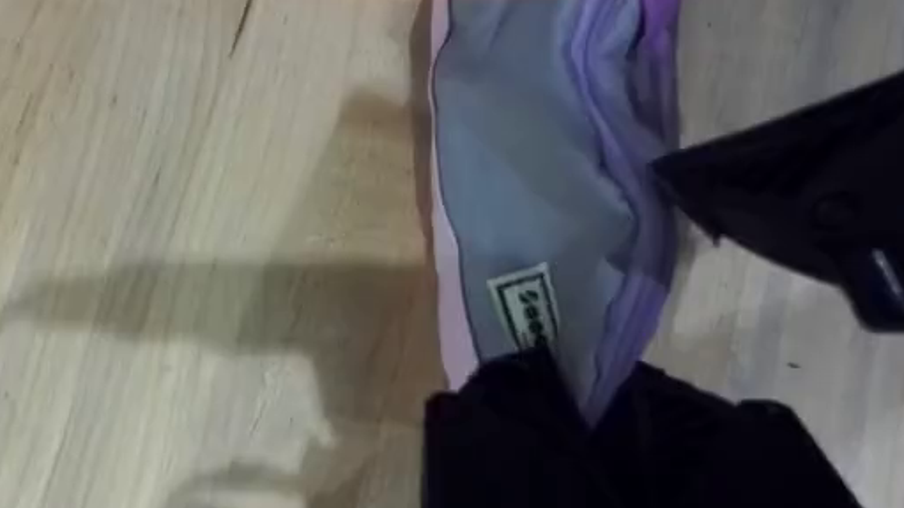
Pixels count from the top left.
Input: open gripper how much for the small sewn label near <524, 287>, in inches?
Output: 0.6in
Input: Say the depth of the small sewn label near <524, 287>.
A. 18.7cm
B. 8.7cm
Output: A. 18.7cm
